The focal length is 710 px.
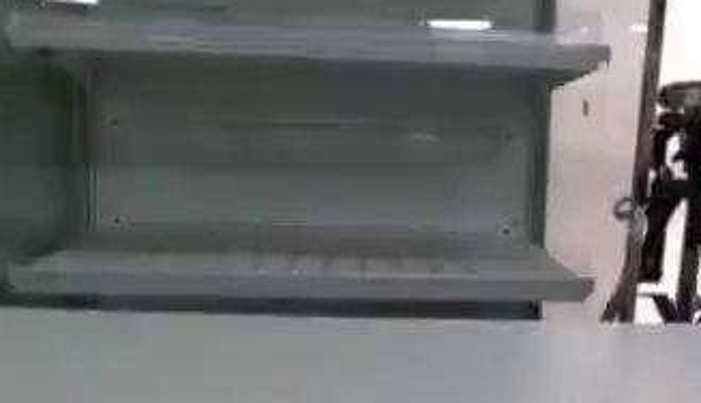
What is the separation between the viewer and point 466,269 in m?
1.15

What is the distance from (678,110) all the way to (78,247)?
111.3 centimetres

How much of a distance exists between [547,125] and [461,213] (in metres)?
0.25

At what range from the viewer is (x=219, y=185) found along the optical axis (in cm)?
142.5

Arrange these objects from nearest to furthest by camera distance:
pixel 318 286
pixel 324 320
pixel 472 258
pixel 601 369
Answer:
pixel 601 369 < pixel 324 320 < pixel 318 286 < pixel 472 258

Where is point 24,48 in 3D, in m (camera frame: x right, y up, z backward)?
(-0.473, 0.221, -1.065)

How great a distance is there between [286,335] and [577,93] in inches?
38.65

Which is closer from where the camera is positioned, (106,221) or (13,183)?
(13,183)

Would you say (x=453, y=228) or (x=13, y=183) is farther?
(x=453, y=228)

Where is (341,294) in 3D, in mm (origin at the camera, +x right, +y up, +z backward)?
(-12, -146, -1097)

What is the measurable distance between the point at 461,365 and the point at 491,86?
3.245 ft

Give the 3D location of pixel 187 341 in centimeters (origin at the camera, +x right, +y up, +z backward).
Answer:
(-13.1, -11.4, -56.9)

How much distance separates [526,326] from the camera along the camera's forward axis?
63.2cm

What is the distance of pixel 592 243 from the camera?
1432 mm

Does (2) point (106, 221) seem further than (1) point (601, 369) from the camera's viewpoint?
Yes

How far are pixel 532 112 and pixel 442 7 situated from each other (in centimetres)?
27.7

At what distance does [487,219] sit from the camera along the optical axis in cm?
145.3

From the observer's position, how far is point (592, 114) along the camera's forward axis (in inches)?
53.64

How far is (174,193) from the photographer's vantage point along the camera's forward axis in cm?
142.3

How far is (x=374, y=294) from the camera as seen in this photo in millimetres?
1096

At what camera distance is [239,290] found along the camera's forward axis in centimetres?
108.7

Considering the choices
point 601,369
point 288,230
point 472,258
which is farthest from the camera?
point 288,230

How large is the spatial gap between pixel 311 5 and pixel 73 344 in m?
1.01
